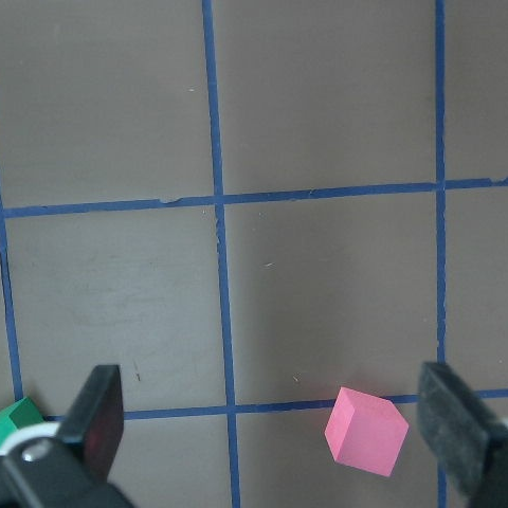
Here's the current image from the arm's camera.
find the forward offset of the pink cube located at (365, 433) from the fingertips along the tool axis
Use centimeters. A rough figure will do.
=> 30 cm ahead.
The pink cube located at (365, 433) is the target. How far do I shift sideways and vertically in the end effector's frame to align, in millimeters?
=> It's 113 mm right and 207 mm down in the gripper's frame.
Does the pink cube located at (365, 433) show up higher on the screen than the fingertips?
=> No.
